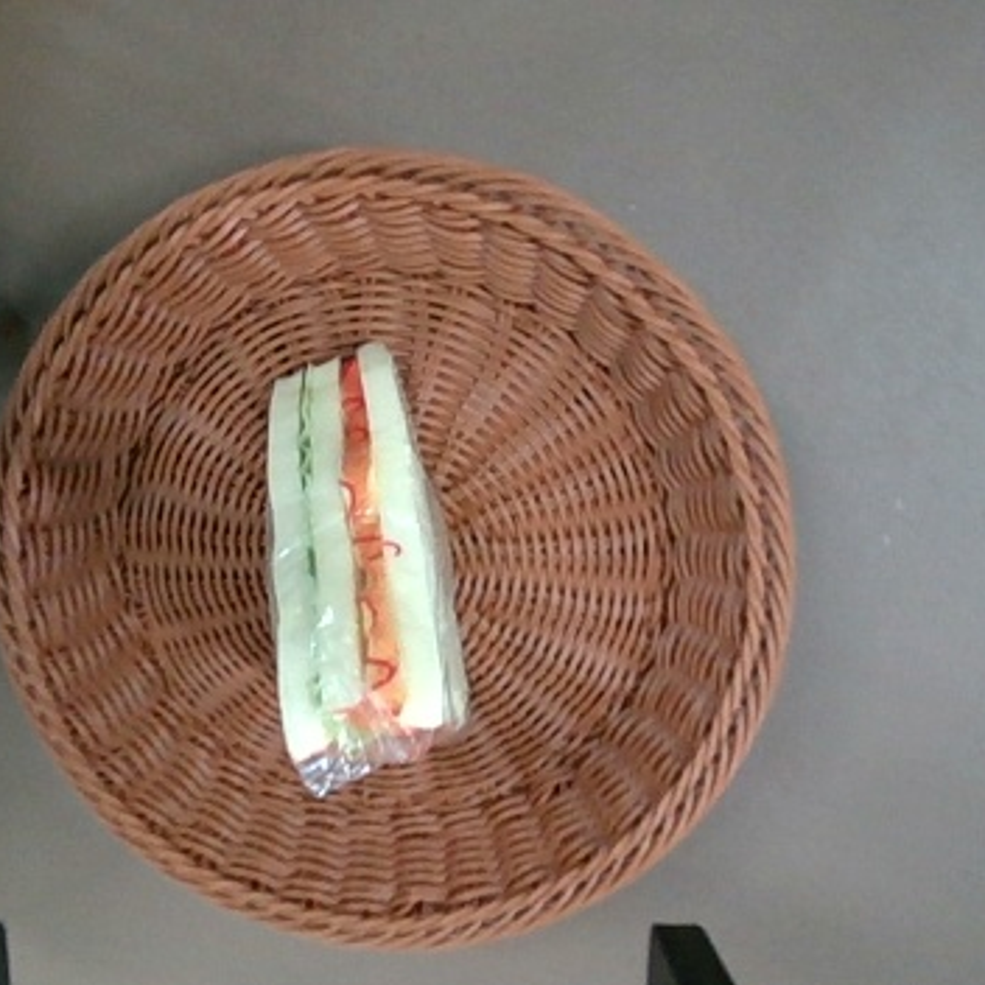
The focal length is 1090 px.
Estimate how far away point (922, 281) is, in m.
0.40
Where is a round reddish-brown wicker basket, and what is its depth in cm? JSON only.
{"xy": [633, 796], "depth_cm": 41.1}
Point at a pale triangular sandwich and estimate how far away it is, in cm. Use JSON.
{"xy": [365, 572], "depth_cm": 34.8}
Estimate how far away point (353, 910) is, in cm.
43.0
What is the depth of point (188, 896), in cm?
49.5
